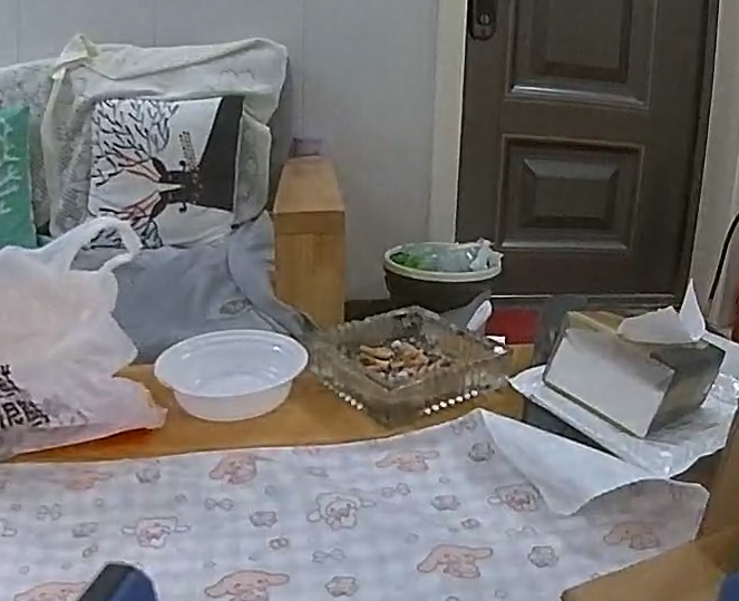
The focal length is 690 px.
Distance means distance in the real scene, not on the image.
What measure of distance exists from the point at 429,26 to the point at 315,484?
155.6 centimetres

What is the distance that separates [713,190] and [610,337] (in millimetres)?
1935

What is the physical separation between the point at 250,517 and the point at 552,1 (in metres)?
1.970

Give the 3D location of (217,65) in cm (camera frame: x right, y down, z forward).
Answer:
(-38.5, -59.2, 161.6)

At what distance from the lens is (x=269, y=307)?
3.884ft

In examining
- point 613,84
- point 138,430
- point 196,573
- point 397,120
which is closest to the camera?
point 196,573

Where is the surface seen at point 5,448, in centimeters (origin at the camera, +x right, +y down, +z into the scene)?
(-30.8, 11.5, 50.5)

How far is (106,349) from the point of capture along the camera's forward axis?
55.6cm

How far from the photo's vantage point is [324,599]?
38.4cm

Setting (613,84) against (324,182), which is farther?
(613,84)

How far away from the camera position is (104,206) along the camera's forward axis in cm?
155.3

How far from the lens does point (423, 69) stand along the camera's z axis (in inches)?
70.51

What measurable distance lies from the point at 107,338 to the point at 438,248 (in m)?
1.162

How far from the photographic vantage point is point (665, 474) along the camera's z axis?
0.430 metres

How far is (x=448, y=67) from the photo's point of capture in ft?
5.900

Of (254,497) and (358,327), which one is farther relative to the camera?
(358,327)

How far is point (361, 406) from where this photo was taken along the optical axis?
60.1 centimetres

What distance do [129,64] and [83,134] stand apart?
0.696 feet

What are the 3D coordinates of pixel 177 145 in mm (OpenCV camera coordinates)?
(-455, -370, 1547)

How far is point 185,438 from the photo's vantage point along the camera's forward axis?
0.560 meters

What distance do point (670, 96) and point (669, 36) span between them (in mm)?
213

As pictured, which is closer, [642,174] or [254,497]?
[254,497]

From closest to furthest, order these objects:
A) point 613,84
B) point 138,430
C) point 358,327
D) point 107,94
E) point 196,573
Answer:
point 196,573
point 138,430
point 358,327
point 107,94
point 613,84
